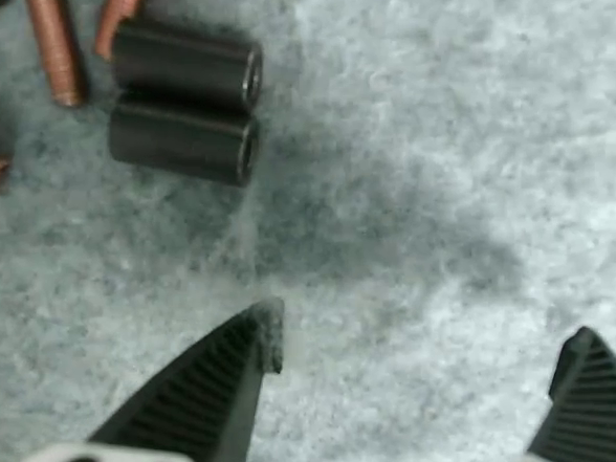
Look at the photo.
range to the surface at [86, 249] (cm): 13.5
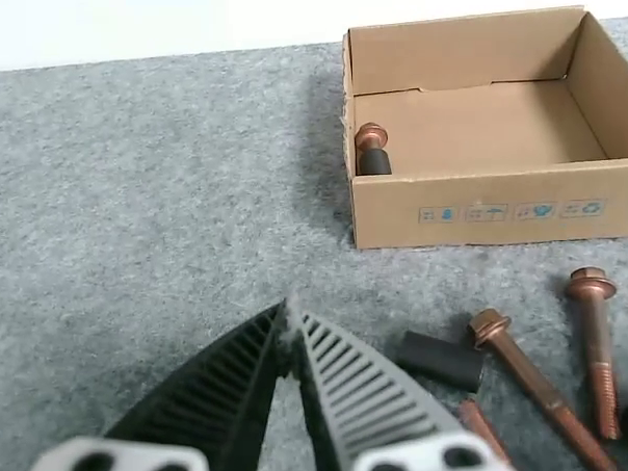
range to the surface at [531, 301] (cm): 22.1
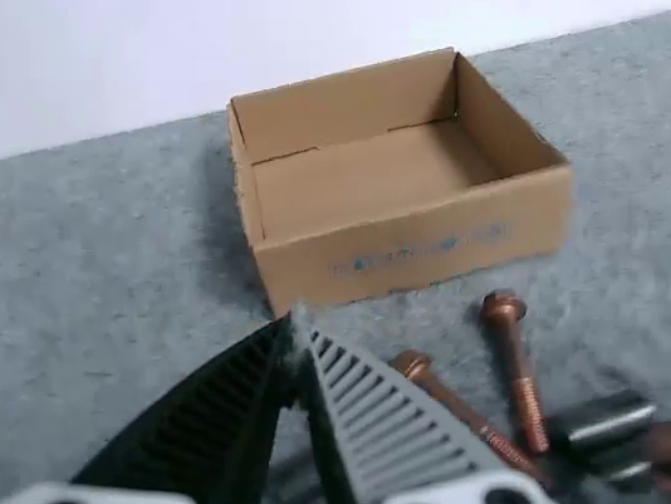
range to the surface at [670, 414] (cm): 21.9
